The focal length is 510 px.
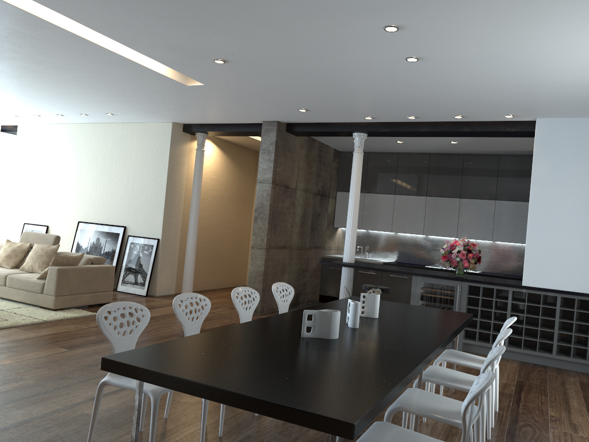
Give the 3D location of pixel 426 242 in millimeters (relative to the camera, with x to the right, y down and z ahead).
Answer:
(2529, 413, 9772)

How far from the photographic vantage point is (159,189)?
28.8ft

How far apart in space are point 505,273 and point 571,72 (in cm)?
525

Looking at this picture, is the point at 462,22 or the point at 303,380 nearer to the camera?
the point at 303,380

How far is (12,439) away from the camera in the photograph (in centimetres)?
299

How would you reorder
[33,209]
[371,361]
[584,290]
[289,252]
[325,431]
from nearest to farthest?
[325,431]
[371,361]
[584,290]
[289,252]
[33,209]

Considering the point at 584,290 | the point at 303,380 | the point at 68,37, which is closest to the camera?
the point at 303,380

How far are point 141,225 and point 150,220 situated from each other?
0.22m

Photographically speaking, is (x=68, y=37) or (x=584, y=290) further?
(x=584, y=290)

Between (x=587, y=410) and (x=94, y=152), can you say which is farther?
(x=94, y=152)

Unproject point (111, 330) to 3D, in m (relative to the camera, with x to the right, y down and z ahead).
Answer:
(-1.07, 0.63, 2.97)

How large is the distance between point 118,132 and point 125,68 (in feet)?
12.4

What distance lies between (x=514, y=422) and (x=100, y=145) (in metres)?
8.15

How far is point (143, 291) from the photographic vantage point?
28.2ft

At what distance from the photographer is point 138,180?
9001 mm

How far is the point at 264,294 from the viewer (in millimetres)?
7885

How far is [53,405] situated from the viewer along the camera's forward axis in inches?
140

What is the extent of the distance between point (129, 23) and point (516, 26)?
312 cm

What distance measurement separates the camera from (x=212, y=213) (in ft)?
32.8

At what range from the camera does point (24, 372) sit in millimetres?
4187

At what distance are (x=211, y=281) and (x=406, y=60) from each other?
6671 mm

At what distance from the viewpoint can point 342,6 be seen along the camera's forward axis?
366 cm

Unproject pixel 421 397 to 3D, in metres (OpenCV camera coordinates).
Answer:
(0.76, 1.05, 3.04)
